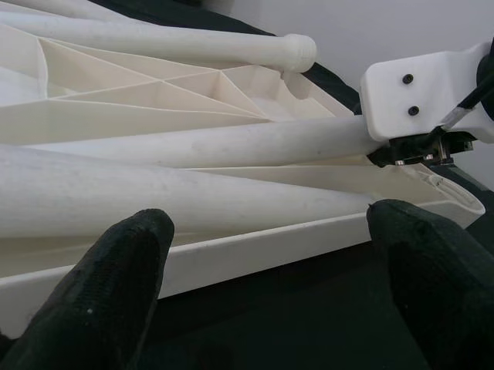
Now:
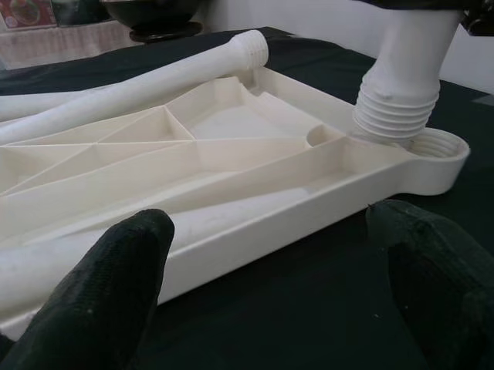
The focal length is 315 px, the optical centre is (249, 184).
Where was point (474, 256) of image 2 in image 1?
on the gripper
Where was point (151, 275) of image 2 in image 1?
on the gripper
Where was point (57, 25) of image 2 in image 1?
out of view
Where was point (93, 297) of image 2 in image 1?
on the gripper
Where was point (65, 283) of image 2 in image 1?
on the gripper
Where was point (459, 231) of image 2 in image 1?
on the gripper
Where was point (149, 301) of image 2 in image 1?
on the gripper
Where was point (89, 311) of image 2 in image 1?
on the gripper
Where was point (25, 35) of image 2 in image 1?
out of view
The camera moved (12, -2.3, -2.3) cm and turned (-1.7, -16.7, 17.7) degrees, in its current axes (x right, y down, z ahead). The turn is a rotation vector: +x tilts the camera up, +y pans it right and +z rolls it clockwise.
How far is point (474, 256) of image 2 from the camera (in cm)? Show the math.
In image 1: it moves with the camera, so can't triangulate
Depth by eye ≈ 6.4 cm
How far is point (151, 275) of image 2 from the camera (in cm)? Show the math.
In image 1: it moves with the camera, so can't triangulate
Depth by eye ≈ 8.0 cm
